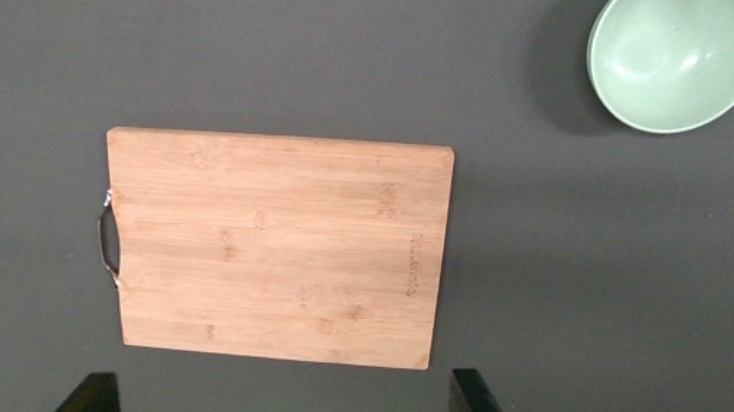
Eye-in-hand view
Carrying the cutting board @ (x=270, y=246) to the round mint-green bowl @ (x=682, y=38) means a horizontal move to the right in the frame.
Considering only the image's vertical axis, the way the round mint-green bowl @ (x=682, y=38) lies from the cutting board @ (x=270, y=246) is up.
